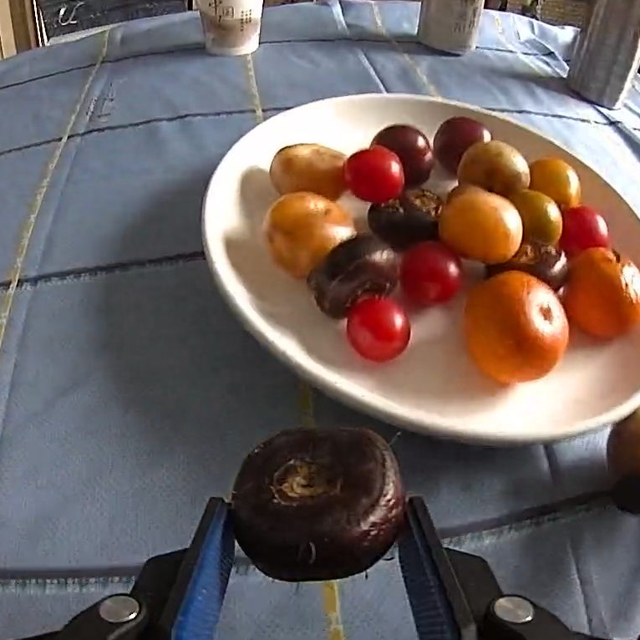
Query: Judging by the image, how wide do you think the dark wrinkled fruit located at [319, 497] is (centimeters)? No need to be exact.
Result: Measured across, the dark wrinkled fruit located at [319, 497] comes to 4 centimeters.
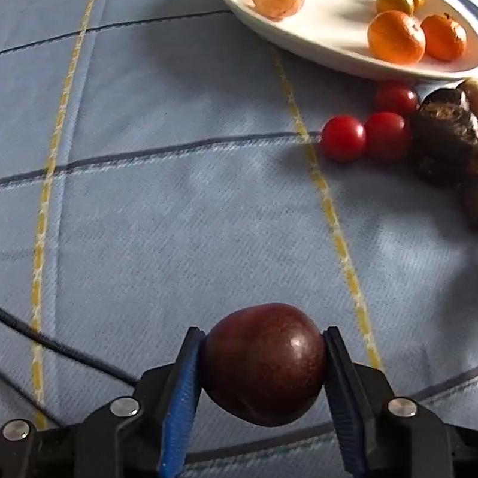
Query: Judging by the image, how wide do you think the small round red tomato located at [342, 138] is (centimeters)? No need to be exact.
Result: Measured across, the small round red tomato located at [342, 138] comes to 3 centimeters.
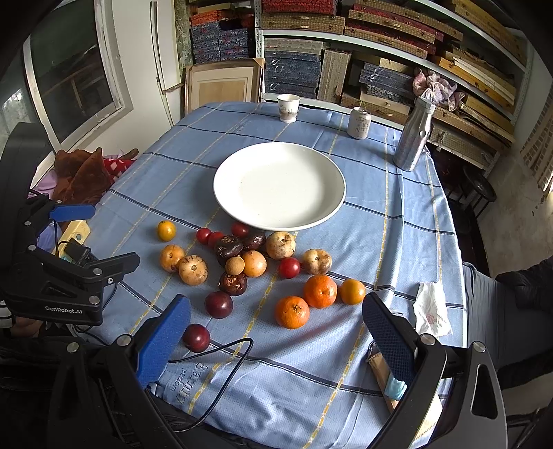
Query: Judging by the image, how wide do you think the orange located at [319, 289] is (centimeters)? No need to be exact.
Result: Measured across, the orange located at [319, 289] comes to 5 centimeters.
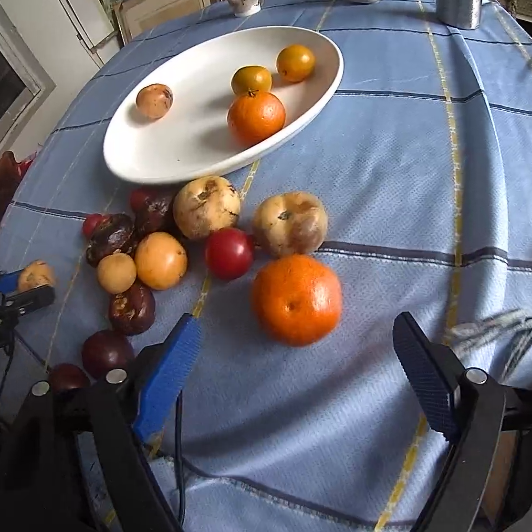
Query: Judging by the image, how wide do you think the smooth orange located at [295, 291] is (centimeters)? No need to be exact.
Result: Measured across, the smooth orange located at [295, 291] comes to 4 centimeters.
